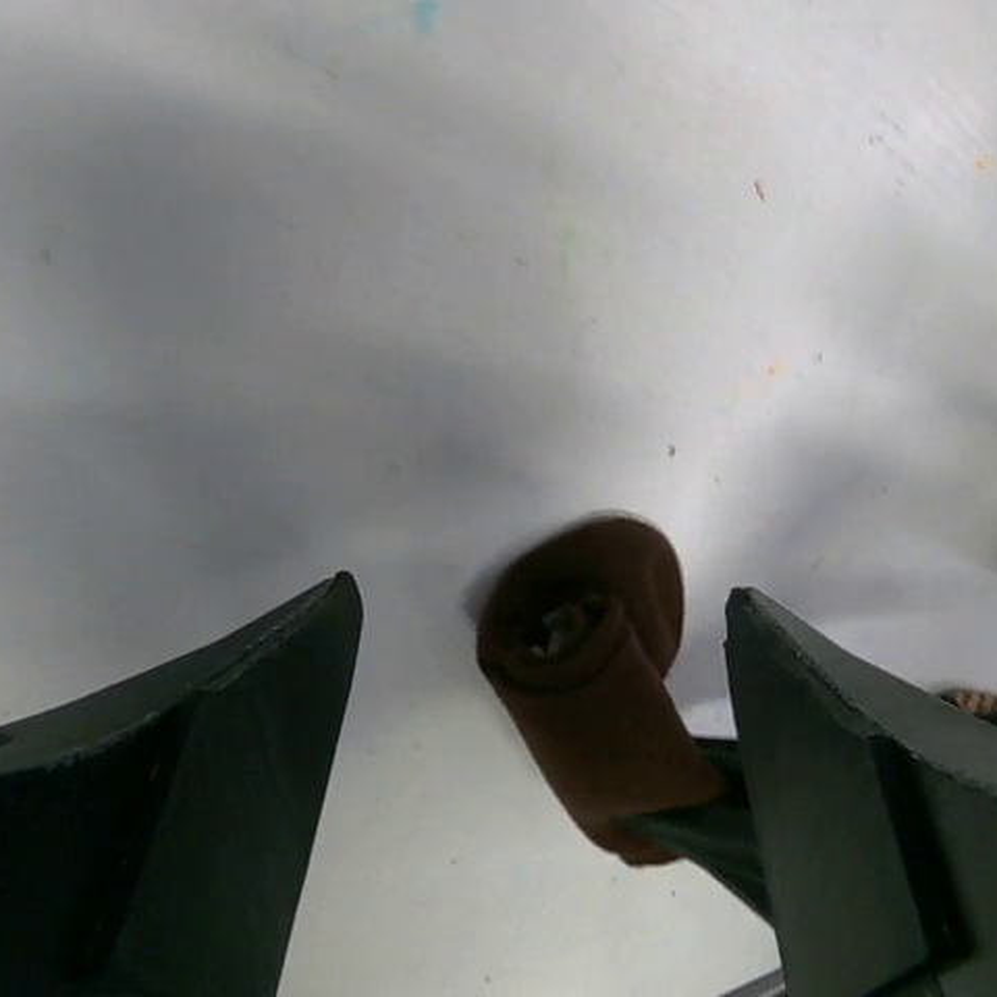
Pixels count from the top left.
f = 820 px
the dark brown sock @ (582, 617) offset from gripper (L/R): 0.3 inches right.
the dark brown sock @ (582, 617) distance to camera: 8.7 inches.
